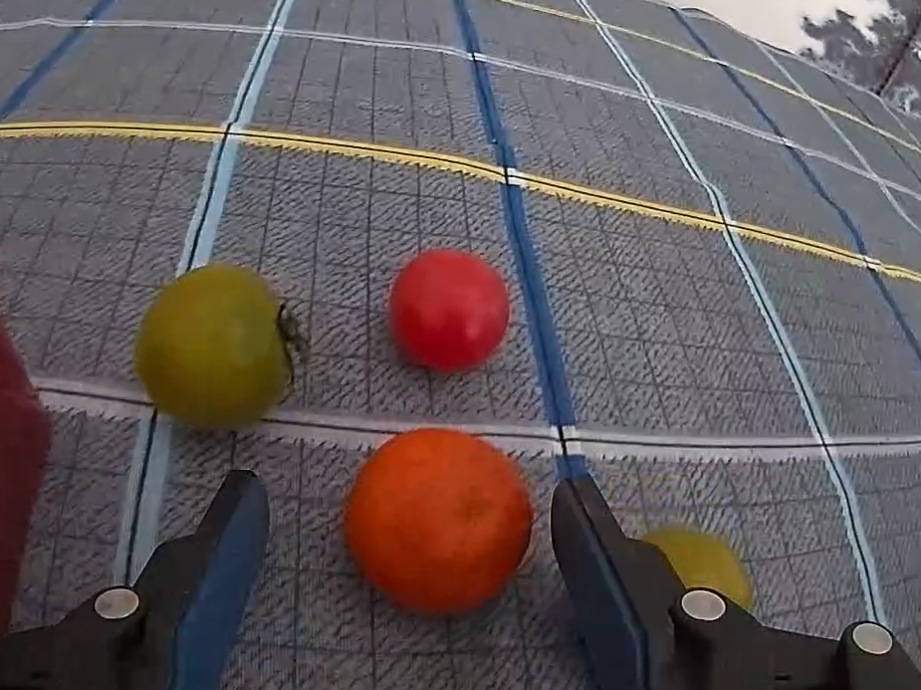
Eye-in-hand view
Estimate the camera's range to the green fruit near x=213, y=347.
about 11.9 cm
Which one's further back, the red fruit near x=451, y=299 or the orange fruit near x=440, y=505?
the red fruit
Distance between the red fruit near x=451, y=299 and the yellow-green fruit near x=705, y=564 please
about 8.4 cm
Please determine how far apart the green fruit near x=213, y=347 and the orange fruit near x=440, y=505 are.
about 5.5 cm
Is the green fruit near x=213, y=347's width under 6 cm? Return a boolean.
true
